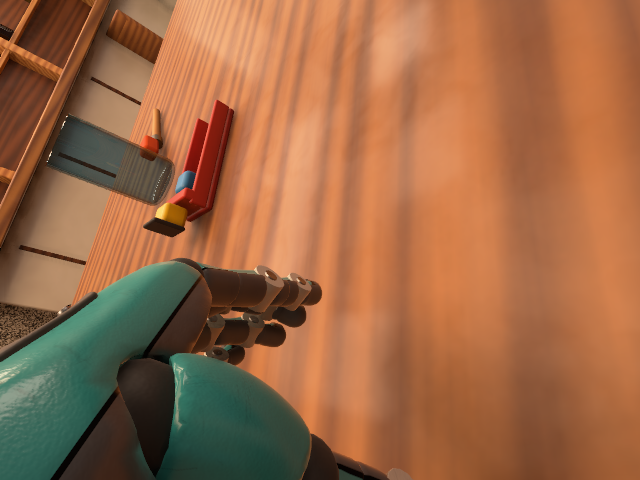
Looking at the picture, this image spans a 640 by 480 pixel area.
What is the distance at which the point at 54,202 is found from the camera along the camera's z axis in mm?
2156

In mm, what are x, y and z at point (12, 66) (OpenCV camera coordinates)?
(-2204, -1243, 2651)

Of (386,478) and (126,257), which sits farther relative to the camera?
(126,257)

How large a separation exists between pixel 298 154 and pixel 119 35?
9.753ft

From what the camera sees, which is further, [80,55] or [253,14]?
[80,55]

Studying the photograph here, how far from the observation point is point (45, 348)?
0.049 m

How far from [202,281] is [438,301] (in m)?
0.118

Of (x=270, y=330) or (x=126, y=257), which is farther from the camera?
(x=126, y=257)

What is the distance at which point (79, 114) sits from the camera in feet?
7.715

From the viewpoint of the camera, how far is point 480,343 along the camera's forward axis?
148mm

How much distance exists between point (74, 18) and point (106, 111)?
123.8cm

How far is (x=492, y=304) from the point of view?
14.9cm

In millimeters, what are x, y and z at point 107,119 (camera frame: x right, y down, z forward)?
(-1415, -802, 2462)

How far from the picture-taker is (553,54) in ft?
0.540

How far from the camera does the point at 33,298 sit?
1994mm

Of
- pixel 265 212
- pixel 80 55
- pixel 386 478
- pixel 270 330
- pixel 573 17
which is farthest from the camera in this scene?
pixel 80 55

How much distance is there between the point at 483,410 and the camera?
139 mm

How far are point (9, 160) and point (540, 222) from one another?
3.282 meters

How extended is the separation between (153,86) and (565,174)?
3.730ft

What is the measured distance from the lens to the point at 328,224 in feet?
0.806

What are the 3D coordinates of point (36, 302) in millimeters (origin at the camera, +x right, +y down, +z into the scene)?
(-1532, 338, 1999)

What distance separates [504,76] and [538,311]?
0.378ft

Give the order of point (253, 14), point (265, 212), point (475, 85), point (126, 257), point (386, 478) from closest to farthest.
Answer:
point (386, 478), point (475, 85), point (265, 212), point (253, 14), point (126, 257)
